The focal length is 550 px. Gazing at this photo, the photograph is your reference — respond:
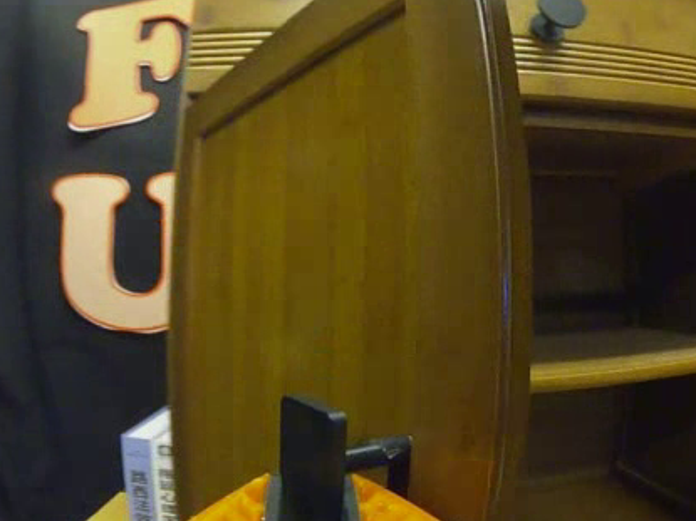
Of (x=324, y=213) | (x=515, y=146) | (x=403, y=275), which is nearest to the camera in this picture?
(x=515, y=146)

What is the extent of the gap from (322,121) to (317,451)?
155 millimetres

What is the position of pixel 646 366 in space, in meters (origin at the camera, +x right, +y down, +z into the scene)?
(0.238, 0.099, 0.375)

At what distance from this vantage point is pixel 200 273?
1.138 ft

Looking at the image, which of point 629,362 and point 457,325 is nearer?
point 457,325

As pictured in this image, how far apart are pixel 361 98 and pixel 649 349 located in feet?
1.434

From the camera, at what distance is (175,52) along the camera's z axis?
0.889 meters

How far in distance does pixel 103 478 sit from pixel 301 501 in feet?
3.357

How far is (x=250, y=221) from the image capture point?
0.926ft

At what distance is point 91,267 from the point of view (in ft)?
2.922

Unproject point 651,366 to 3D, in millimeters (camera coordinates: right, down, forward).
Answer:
(243, 100, 376)

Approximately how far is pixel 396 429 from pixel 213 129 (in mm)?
259

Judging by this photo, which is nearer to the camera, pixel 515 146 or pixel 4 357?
pixel 515 146

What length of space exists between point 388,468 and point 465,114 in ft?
0.413

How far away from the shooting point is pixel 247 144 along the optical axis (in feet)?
0.969

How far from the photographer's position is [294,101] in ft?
0.816

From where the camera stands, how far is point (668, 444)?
59.9 cm

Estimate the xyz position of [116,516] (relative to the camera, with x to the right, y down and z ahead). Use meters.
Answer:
(-0.360, 0.482, 0.722)

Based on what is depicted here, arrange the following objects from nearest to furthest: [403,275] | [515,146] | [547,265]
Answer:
[515,146] < [403,275] < [547,265]

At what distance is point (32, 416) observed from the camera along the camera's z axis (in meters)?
0.905

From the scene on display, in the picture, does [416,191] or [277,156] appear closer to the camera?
[416,191]

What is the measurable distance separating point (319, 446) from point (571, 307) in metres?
0.698

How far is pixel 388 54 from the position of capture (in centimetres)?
18.3
